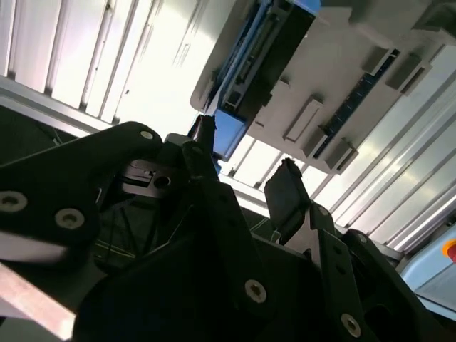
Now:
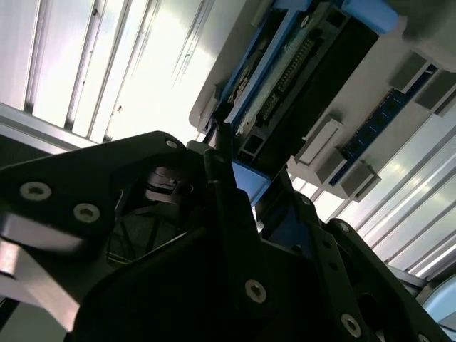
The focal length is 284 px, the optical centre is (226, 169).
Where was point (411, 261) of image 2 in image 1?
[389, 235]
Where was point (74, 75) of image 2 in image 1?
[88, 62]
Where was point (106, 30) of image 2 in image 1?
[117, 23]
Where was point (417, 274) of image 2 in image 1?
[395, 248]
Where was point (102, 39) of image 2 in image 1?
[114, 30]
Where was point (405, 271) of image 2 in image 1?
[384, 244]
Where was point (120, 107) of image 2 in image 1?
[128, 90]
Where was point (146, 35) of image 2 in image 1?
[152, 25]
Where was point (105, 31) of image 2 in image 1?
[116, 24]
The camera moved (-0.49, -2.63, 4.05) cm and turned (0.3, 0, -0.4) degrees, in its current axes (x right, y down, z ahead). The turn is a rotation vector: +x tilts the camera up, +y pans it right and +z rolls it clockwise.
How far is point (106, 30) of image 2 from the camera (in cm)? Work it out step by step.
Match in image 1: (117, 23)
Lens distortion: small
Without the rotation = (117, 23) rotated by (-0.3, 0, 0.4) degrees = (118, 24)
Parallax in x = 118 - 106 = 12 px
Pixels from centre = 118 - 226 = -108 px
Depth = (focal length * move right - pixels from centre * move ahead) / parallax = (284 * (-0.49) - (-108) * 4.05) / 12 = (-139.16 - (-437.4)) / 12 = 298.24 / 12 = 24.9 cm
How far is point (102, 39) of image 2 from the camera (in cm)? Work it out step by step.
Match in image 1: (114, 30)
Lens distortion: small
Without the rotation = (114, 30) rotated by (-0.3, 0, 0.4) degrees = (115, 31)
Parallax in x = 115 - 102 = 13 px
Pixels from centre = 115 - 226 = -111 px
Depth = (focal length * move right - pixels from centre * move ahead) / parallax = (284 * (-0.49) - (-111) * 4.05) / 13 = (-139.16 - (-449.55)) / 13 = 310.39 / 13 = 23.9 cm
